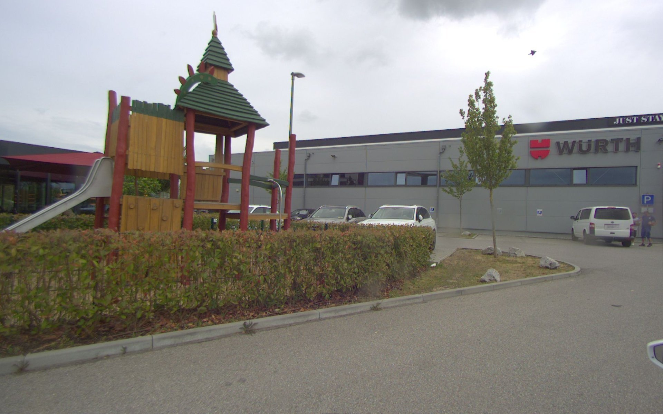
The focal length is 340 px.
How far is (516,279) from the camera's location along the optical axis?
287 inches

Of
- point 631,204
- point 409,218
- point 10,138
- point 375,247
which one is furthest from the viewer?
point 631,204

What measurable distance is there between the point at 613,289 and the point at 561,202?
61.9 feet

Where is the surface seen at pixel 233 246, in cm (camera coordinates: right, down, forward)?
(-126, 45, 426)

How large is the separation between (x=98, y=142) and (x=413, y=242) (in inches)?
272

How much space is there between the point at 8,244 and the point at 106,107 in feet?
15.4

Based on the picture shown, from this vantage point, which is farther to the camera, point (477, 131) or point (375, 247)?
point (477, 131)

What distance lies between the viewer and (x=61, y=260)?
3330 millimetres

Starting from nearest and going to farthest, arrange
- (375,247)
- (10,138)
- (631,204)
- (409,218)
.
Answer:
1. (375,247)
2. (409,218)
3. (10,138)
4. (631,204)

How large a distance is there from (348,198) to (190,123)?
22.3 meters

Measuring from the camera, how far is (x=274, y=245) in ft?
15.5

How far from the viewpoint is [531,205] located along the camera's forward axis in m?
23.5

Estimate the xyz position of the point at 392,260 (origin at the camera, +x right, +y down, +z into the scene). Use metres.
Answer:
(1.10, 0.92, 6.40)

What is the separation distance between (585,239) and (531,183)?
6.46 m

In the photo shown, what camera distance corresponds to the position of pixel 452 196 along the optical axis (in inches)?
1015

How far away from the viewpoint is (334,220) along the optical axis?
1049 cm

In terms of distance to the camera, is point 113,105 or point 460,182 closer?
point 113,105

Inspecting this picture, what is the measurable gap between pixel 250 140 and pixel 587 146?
23.7 meters

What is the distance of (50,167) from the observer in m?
12.9

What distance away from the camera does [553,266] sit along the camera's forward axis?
9.12 m

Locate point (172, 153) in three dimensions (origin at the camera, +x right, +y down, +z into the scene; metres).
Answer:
(-3.12, -1.05, 6.58)

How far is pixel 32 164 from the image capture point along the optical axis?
12.4 meters

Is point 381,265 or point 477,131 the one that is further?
point 477,131
